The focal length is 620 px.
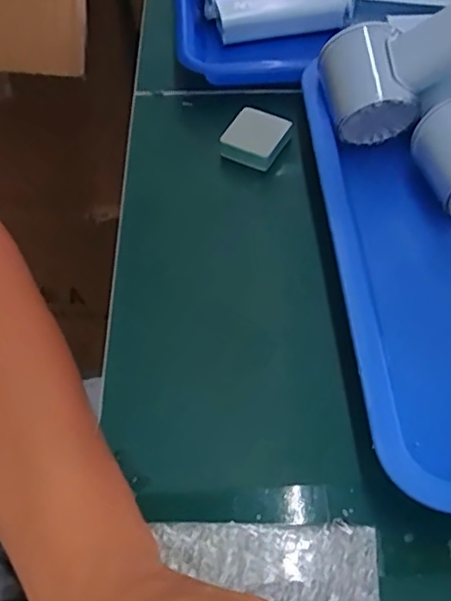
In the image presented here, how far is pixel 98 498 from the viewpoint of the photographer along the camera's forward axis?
26.5cm

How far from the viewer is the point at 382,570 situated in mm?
276

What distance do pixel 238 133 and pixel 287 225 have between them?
8.7 cm

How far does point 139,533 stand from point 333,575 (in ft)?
0.298

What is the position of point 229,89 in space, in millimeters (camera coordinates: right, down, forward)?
(4, -158, 469)

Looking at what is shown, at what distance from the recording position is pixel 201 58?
1.518 ft

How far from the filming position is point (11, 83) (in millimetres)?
559

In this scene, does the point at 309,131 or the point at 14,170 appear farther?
the point at 14,170

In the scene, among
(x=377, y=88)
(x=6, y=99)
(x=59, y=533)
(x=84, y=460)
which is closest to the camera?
(x=59, y=533)

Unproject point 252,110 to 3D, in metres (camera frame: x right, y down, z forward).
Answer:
(0.020, -0.133, 0.436)

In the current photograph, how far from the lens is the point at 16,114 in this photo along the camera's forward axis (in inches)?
22.35

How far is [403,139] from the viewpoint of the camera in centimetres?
41.5

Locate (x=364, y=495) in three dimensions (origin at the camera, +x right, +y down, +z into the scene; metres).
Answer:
(0.068, 0.096, 0.295)

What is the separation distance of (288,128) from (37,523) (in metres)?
0.303

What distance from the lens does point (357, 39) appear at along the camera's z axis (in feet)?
1.298

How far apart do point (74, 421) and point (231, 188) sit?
204 millimetres

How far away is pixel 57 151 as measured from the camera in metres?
0.575

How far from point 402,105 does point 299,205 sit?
0.090m

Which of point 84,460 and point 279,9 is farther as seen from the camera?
point 279,9

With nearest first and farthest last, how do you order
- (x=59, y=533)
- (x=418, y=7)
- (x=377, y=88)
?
(x=59, y=533), (x=377, y=88), (x=418, y=7)

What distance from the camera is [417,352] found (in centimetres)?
45.2

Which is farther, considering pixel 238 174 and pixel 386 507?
pixel 238 174

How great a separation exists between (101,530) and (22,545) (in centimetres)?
3.1
